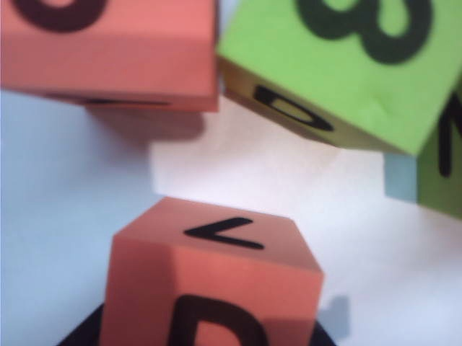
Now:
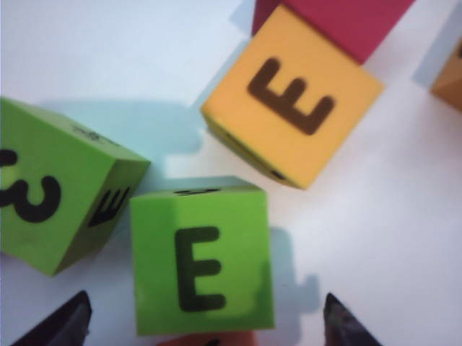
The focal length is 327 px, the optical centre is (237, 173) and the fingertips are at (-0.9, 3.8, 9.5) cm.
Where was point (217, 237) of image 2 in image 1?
out of view
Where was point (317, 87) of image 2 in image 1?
out of view
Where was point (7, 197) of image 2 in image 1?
[349, 22]
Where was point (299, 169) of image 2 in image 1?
out of view
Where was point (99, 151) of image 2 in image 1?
out of view
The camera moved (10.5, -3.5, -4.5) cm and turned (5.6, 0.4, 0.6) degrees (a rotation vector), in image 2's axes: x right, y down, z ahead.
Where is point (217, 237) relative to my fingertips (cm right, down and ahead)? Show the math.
Match in image 1: out of view, so can't triangulate
Estimated depth ≈ 12.2 cm
Right of the camera = (x - centre x) * depth / focal length = (217 - 237) * 12.2 / 327 = -0.7 cm
Down from the camera = (y - centre y) * depth / focal length = (237 - 173) * 12.2 / 327 = 2.4 cm
Offset = (right, down, depth) - fingertips = (-0.7, 2.4, 12.2) - (-0.9, 3.8, 9.5) = (0.2, -1.4, 2.7) cm
Between the fingers? no
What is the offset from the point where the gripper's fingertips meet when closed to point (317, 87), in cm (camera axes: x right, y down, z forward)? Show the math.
Match in image 1: out of view, so can't triangulate
Estimated depth ≈ 12.3 cm
Right of the camera = (x - centre x) * depth / focal length = (317 - 237) * 12.3 / 327 = 3.0 cm
Down from the camera = (y - centre y) * depth / focal length = (87 - 173) * 12.3 / 327 = -3.2 cm
Offset = (right, down, depth) - fingertips = (3.0, -3.2, 12.3) - (-0.9, 3.8, 9.5) = (3.9, -7.0, 2.8) cm
Between the fingers? no
